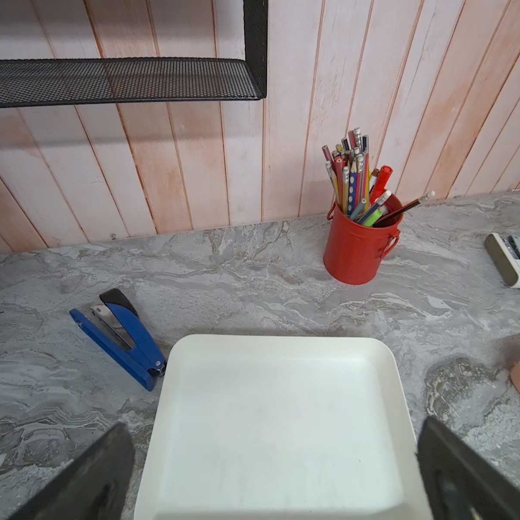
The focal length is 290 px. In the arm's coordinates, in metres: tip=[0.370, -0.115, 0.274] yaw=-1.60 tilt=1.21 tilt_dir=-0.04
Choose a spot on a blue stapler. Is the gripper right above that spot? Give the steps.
Blue stapler: at (136, 354)
Going straight down, the gripper lands at: (266, 508)
Offset right in the image ≈ -0.159 m
Offset up in the image ≈ 0.134 m
Image right, in the arm's axes = (cos(yaw), sin(yaw)) = (cos(-1.60), sin(-1.60)) = (-0.029, -1.000)
Image up, in the arm's axes = (-sin(yaw), cos(yaw)) = (1.000, -0.029)
Move = offset right × image right + offset up × image up = -0.159 × (-0.029, -1.000) + 0.134 × (1.000, -0.029) = (0.139, 0.155) m
Target = tip + move = (0.370, -0.115) + (0.139, 0.155) = (0.509, 0.040) m
Distance to move = √(0.139² + 0.155²) = 0.208 m
Lined up (within 0.02 m)? 0.208 ≥ 0.02, so no
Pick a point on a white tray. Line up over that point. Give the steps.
White tray: at (284, 427)
Going straight down, the gripper lands at: (266, 508)
Offset right in the image ≈ 0.018 m
Offset up in the image ≈ 0.068 m
Image right, in the arm's axes = (cos(yaw), sin(yaw)) = (cos(-1.60), sin(-1.60)) = (-0.029, -1.000)
Image up, in the arm's axes = (-sin(yaw), cos(yaw)) = (1.000, -0.029)
Move = offset right × image right + offset up × image up = 0.018 × (-0.029, -1.000) + 0.068 × (1.000, -0.029) = (0.067, -0.020) m
Target = tip + move = (0.370, -0.115) + (0.067, -0.020) = (0.437, -0.135) m
Distance to move = √(0.067² + (-0.020)²) = 0.070 m
Lined up before moving (within 0.02 m)? 0.070 ≥ 0.02, so no
